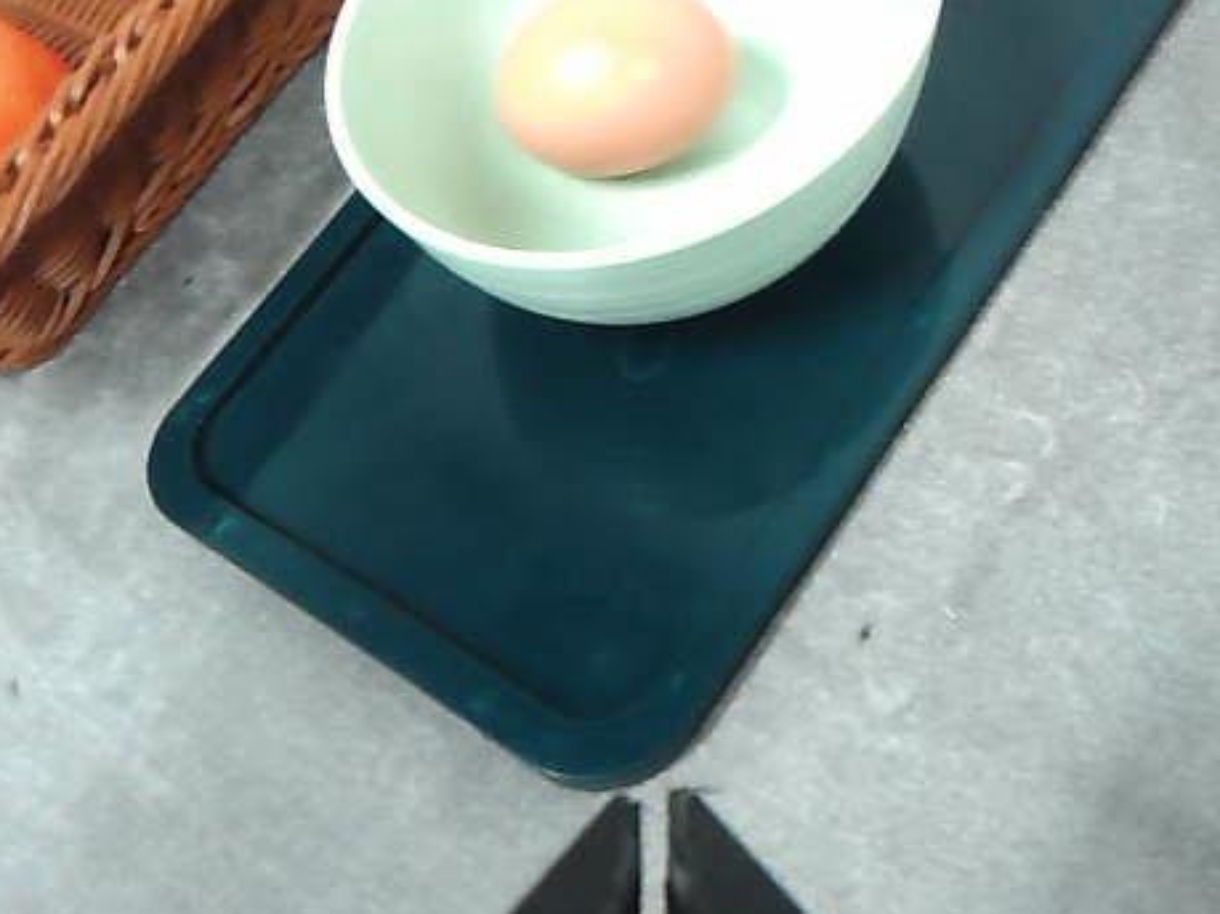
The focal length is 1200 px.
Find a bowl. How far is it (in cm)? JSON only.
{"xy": [631, 150], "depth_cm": 27.9}
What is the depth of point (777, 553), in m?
0.255
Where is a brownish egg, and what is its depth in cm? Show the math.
Location: (612, 78)
Endpoints: (495, 79), (734, 79)
Apparent size = 734 − 495 = 239 px
Physical size ≈ 5.8 cm
Distance from the camera = focal length × physical size ÷ apparent size = 1200 × 5.8 ÷ 239 = 29.1 cm
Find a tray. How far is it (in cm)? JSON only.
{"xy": [575, 519], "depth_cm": 27.3}
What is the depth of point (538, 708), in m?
0.253
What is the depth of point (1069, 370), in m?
0.264
